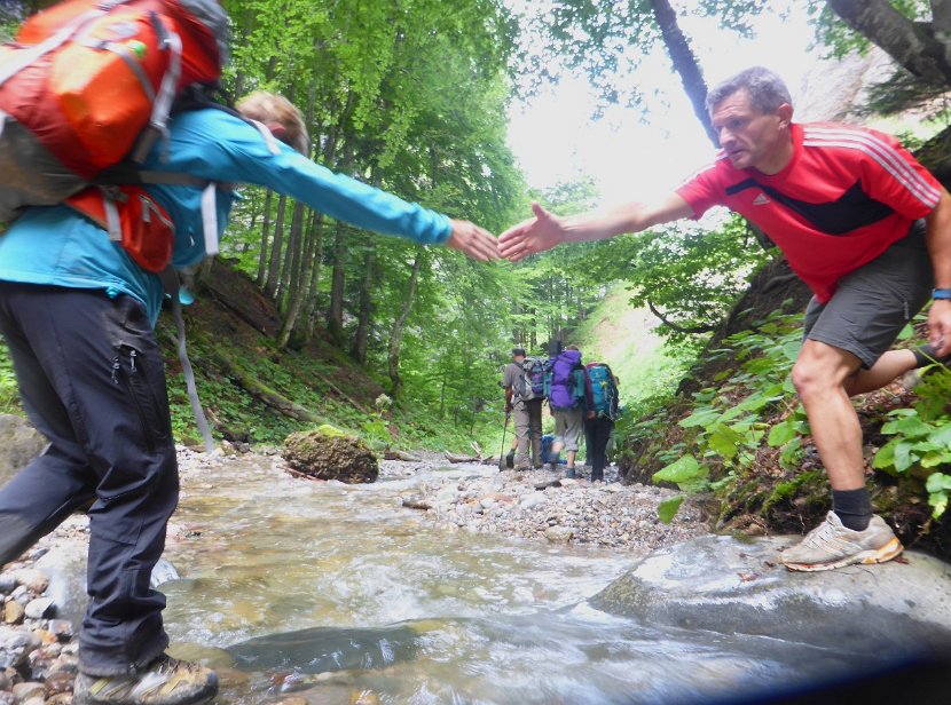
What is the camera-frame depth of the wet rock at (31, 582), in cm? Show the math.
Opposite edges: (15, 573), (48, 586)
True size parallel to the image plane ~ 14.9 cm
Size in the image = sqrt((48 - 15)**2 + (586 - 573)**2) = 35 px
Focal length ~ 610 px
Distance from the camera = focal length * true size / size in the image = 610 * 14.9 / 35 = 259.7 cm
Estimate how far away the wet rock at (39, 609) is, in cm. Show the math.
Opposite edges: (24, 608), (55, 608)
True size parallel to the image plane ~ 11.9 cm
Size in the image = 55 - 24 = 31 px
Distance from the camera = focal length * true size / size in the image = 610 * 11.9 / 31 = 234.2 cm
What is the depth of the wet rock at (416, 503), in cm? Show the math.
Opposite edges: (401, 502), (432, 506)
True size parallel to the image plane ~ 31.3 cm
Size in the image = sqrt((432 - 401)**2 + (506 - 502)**2) = 31 px
Distance from the camera = focal length * true size / size in the image = 610 * 31.3 / 31 = 615.9 cm
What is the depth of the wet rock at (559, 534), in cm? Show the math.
Opposite edges: (544, 532), (573, 536)
True size parallel to the image plane ~ 23.5 cm
Size in the image = sqrt((573 - 544)**2 + (536 - 532)**2) = 29 px
Distance from the camera = focal length * true size / size in the image = 610 * 23.5 / 29 = 494.3 cm
